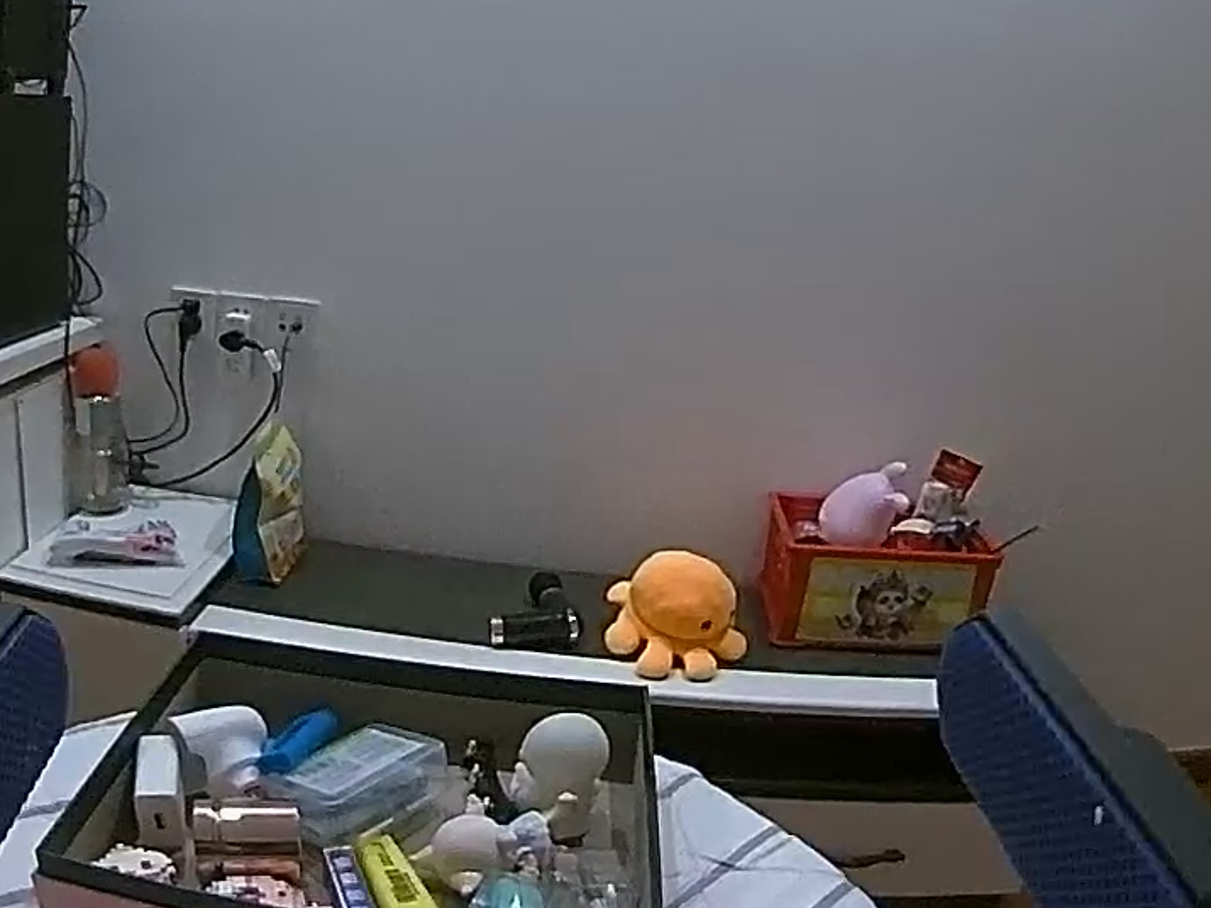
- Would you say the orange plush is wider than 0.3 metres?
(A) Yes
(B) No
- B
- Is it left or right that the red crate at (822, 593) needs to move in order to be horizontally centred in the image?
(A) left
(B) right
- A
